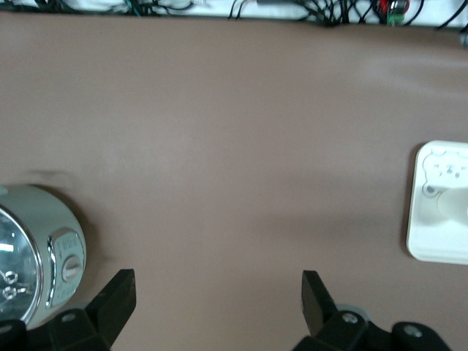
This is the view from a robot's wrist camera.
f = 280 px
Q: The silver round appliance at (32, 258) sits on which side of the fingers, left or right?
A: Left
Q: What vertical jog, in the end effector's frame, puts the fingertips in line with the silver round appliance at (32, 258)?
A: Down by 7.3 cm
